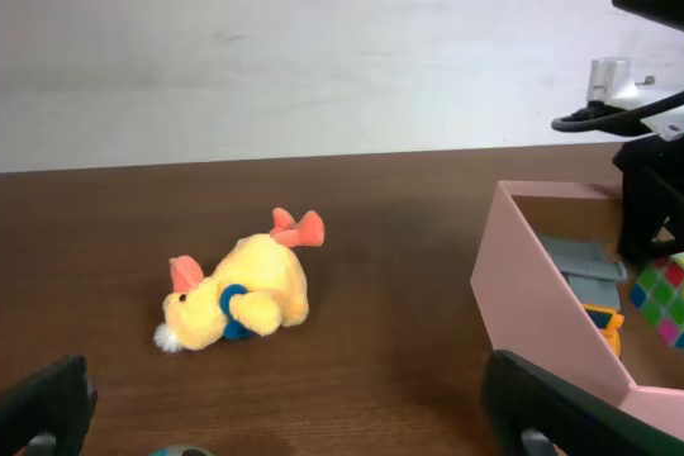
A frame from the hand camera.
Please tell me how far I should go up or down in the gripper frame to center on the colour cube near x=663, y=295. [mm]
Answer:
The TCP, moving up or down in the tool frame to center on the colour cube near x=663, y=295, needs to go 108 mm down.
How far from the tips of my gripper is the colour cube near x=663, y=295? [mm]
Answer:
My estimate: 352 mm.
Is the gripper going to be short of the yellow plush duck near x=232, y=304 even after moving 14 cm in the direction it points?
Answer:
Yes.
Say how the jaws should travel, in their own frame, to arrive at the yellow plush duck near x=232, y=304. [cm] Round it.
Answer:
Go 4 cm to the left, 11 cm down and 17 cm forward.
